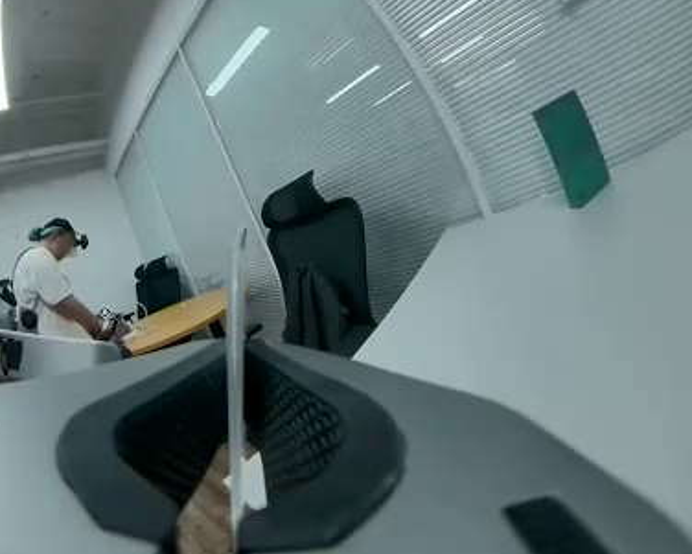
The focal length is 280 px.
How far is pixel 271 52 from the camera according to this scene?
3.332 feet

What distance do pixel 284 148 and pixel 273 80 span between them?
0.35m

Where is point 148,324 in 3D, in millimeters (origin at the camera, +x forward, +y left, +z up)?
(1433, 1164, -358)

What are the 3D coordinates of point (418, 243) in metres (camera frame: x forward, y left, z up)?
(1.176, -0.297, 0.127)

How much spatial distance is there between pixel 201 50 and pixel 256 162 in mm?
848

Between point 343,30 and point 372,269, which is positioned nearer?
point 343,30

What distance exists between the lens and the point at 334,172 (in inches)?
47.17

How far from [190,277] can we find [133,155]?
1437 millimetres

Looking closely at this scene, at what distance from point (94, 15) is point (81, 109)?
1.45 meters

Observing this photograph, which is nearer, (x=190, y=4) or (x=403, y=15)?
(x=403, y=15)

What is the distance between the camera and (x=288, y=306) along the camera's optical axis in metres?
1.07

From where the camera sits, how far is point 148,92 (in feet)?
4.92

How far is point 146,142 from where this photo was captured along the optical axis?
6.000 feet

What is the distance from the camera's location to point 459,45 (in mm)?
751

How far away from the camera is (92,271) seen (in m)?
2.42

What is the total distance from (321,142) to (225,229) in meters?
0.97

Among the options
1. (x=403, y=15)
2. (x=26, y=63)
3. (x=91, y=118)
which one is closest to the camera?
(x=403, y=15)

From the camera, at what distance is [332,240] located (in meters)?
1.06

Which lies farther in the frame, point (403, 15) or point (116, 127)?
point (116, 127)

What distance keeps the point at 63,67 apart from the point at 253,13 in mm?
2759

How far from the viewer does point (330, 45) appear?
911 millimetres

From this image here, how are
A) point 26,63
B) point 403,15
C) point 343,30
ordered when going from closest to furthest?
point 403,15
point 343,30
point 26,63

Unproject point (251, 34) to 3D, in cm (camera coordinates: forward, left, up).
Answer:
(99.8, 39.1, 121.2)
